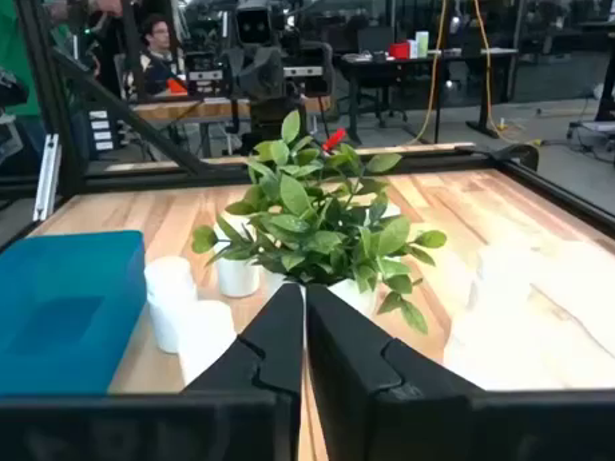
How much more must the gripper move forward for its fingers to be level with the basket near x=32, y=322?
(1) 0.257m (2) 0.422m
(1)
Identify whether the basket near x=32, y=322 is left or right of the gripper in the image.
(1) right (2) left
(2)
